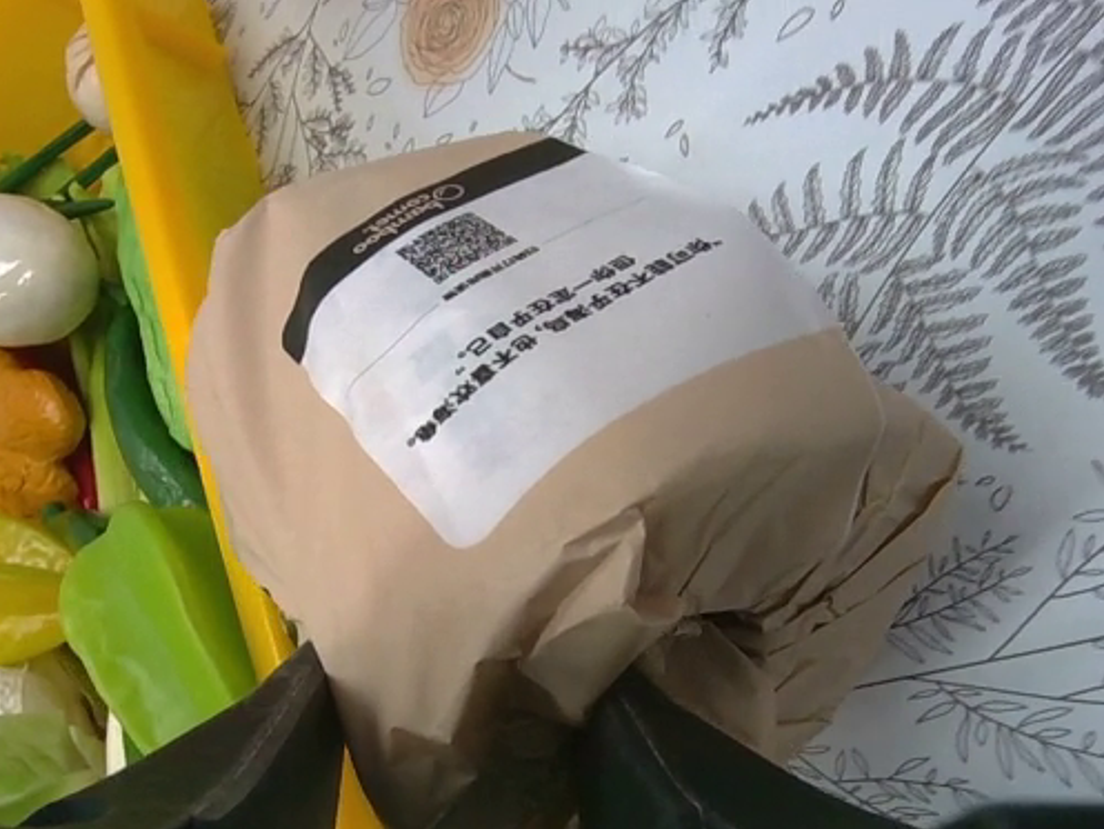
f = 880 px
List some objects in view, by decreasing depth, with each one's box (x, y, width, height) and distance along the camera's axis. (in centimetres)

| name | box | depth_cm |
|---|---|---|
| white egg-shaped vegetable | [64, 24, 47, 107] | 29.5 |
| green cucumber | [104, 304, 103, 205] | 27.1 |
| green bell pepper | [60, 502, 195, 251] | 21.4 |

